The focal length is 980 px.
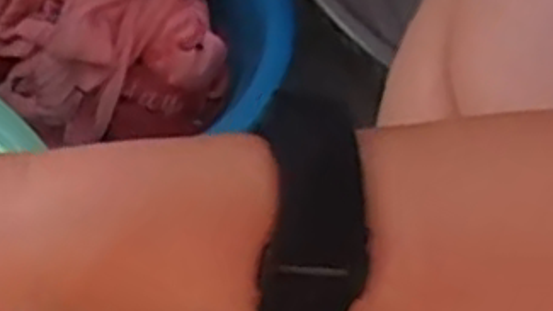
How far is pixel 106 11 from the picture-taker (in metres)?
0.757

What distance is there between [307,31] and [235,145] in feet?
1.939

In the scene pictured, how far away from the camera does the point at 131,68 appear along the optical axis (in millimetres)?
778

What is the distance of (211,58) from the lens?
75.2 cm

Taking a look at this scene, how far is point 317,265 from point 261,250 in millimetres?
15

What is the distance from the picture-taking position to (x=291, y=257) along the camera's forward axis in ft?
0.804

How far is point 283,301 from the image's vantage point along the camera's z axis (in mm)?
246

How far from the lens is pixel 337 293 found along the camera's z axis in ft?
0.811

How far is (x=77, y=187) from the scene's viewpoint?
0.739 ft

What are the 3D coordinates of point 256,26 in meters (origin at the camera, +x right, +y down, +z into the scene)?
(-0.018, -0.112, 0.853)

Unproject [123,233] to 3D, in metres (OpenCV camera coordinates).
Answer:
(-0.036, 0.019, 0.231)

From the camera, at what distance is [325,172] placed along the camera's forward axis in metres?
0.255

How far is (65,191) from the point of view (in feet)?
0.736

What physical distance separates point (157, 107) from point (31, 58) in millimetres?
109

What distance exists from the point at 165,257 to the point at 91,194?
0.025 meters

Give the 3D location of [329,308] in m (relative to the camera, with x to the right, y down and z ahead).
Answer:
(0.013, 0.038, 0.248)
